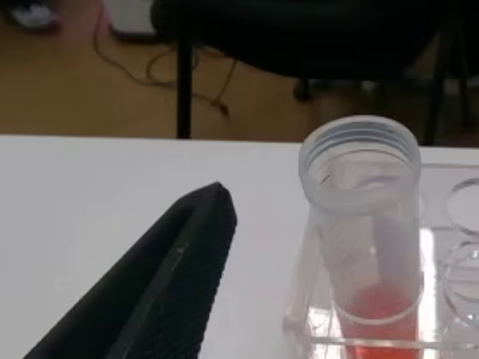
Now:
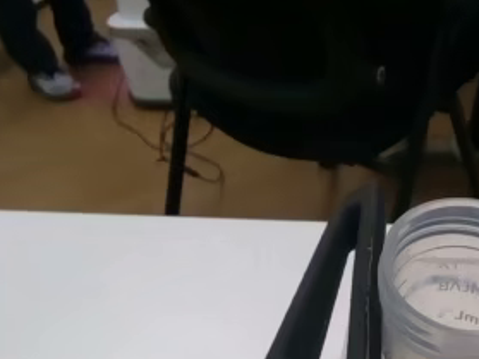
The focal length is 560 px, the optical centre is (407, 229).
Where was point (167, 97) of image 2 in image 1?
[149, 29]
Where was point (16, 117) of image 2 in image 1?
out of view
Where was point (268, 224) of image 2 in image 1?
[255, 146]
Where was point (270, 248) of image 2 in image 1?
[257, 166]
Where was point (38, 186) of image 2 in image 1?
[25, 121]
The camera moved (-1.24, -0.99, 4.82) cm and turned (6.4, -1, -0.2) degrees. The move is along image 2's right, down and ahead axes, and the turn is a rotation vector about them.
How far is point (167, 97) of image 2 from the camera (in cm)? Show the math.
Match in image 1: (149, 29)
Lens distortion: small
With the camera's turn undone = (149, 29) rotated by (-6.4, 1, 0.2) degrees = (169, 97)
Parallax in x = 169 - 167 = 2 px, too small to triangulate
Depth ≈ 185.8 cm
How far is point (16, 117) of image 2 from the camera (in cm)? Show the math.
Match in image 1: out of view, so can't triangulate
Depth ≈ 186.3 cm
